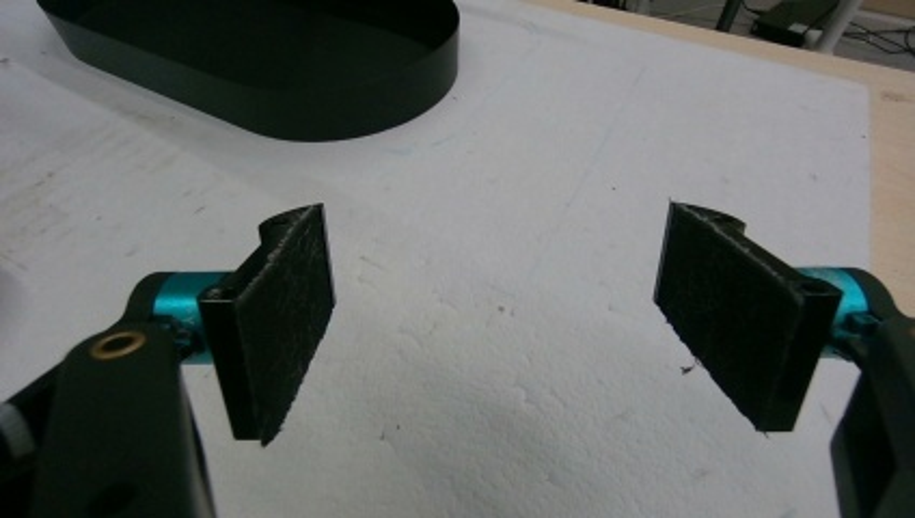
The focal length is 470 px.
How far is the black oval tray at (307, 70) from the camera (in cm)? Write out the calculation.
True span ≈ 21.8 cm
Opposite edges: (104, 70), (456, 70)
Span in pixels = 456 - 104 = 352 px
Depth = focal length · true span / span in pixels = 470 · 21.8 / 352 = 29.1 cm
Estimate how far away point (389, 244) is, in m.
0.20
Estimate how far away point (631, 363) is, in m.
0.16
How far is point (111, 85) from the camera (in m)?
0.28
